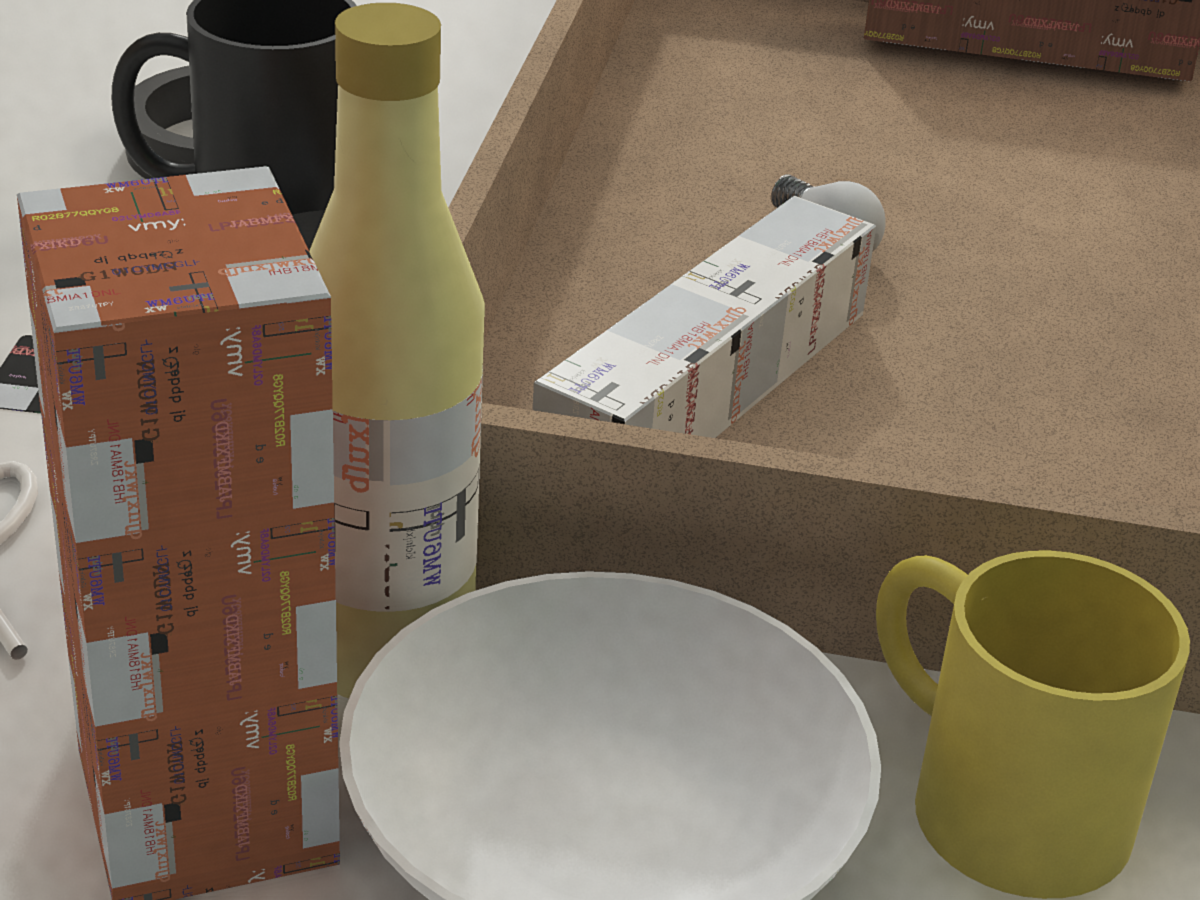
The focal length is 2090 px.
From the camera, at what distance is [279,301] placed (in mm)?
521

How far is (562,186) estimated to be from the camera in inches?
39.66

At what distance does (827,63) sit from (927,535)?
50.3 centimetres

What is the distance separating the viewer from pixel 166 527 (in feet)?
1.80

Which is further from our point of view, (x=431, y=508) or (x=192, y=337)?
(x=431, y=508)

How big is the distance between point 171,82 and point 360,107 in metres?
0.46

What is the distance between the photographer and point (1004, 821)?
0.63 meters

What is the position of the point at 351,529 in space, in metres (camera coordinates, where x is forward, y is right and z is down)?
(0.662, -0.079, 0.025)

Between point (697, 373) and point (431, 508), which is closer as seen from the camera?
point (431, 508)

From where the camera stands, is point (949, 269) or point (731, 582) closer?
point (731, 582)

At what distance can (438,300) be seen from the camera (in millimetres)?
626

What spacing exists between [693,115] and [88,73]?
31.4 cm

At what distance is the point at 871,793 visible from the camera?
2.047 ft

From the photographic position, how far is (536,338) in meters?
0.89

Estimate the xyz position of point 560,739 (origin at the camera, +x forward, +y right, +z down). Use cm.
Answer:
(68.7, -1.3, 9.5)

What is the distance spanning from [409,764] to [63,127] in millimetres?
500

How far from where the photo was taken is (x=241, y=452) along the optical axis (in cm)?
54.3
